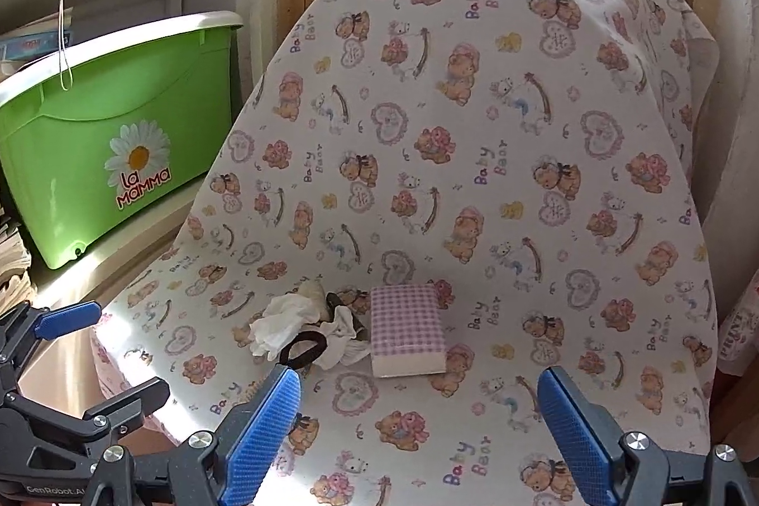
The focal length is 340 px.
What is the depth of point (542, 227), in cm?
26.4
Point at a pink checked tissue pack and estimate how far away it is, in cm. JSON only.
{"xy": [405, 324], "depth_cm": 24.0}
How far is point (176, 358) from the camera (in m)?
0.23
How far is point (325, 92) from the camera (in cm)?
27.2
